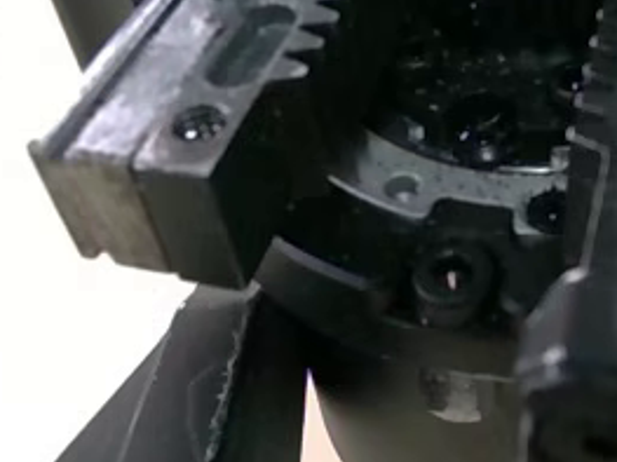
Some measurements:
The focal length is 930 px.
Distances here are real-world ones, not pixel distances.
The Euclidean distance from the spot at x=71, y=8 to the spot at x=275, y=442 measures 3.7 cm.
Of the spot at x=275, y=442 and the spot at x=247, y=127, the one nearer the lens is the spot at x=247, y=127.
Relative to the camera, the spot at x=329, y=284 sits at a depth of 6.8 cm.
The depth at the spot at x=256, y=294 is 7.7 cm.
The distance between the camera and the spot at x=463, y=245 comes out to 6.1 cm.
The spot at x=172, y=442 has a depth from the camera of 6.7 cm.
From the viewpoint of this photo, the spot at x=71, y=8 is 7.0 cm away.
